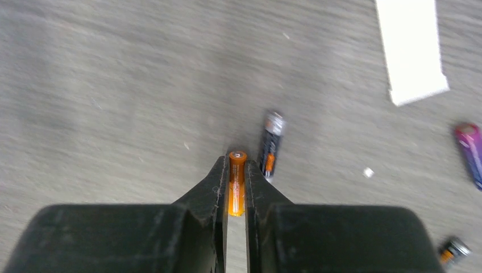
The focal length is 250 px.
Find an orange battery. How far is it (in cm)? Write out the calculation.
Pixel: (238, 156)
Opposite edges: (237, 151), (237, 215)
Span in pixels = 215 - 151 = 64 px
Physical span ≈ 3.9 cm
Depth = focal length · physical span / span in pixels = 250 · 3.9 / 64 = 15.2 cm
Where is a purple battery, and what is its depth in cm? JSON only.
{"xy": [467, 132], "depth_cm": 13.3}
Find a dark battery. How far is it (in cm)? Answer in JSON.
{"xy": [273, 133], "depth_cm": 14.5}
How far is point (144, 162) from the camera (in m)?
0.160
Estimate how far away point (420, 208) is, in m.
0.159
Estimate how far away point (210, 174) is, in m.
0.115
